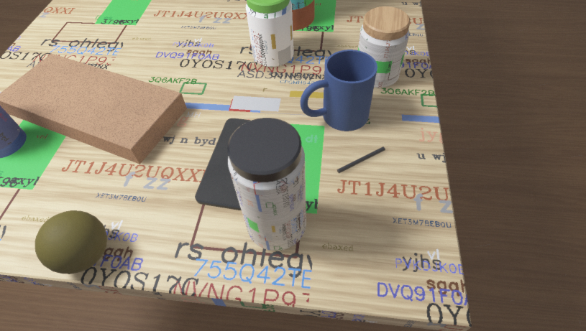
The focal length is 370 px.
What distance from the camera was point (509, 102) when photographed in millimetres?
1462

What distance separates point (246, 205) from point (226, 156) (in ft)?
0.515

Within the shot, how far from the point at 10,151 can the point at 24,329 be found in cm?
76.9

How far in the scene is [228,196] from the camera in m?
0.452

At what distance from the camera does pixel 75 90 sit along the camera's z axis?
21.32 inches

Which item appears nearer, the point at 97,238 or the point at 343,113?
the point at 97,238

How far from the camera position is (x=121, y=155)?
50.0 centimetres

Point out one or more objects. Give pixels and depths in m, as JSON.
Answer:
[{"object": "box", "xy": [94, 106], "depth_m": 0.520}, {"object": "jar", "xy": [270, 29], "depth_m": 0.545}, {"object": "ball", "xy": [70, 242], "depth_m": 0.366}]

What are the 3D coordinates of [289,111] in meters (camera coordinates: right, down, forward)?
(-0.005, -0.079, 0.545)

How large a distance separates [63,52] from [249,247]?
20.28 inches

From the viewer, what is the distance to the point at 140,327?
100.7cm

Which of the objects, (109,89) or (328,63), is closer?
(328,63)

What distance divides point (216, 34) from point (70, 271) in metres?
0.457

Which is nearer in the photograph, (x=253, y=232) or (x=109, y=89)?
(x=253, y=232)

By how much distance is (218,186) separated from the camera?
1.512ft

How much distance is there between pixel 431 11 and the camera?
6.081 feet

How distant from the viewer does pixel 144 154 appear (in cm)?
49.7

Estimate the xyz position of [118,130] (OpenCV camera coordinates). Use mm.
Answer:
(-230, -46, 491)
